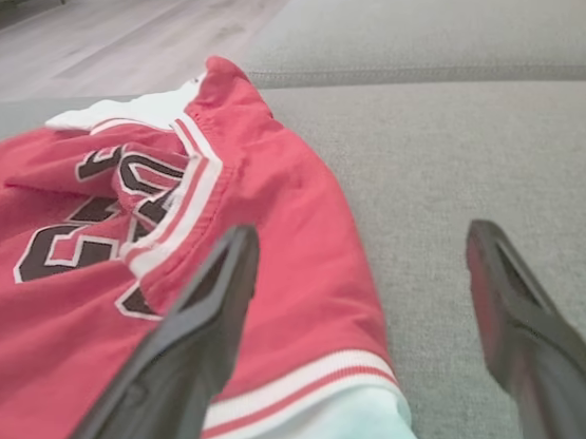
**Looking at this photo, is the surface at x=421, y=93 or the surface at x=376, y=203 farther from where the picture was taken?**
surface at x=421, y=93

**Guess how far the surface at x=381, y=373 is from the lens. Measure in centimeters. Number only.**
16.5

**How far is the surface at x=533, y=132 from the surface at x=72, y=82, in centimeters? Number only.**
174.4

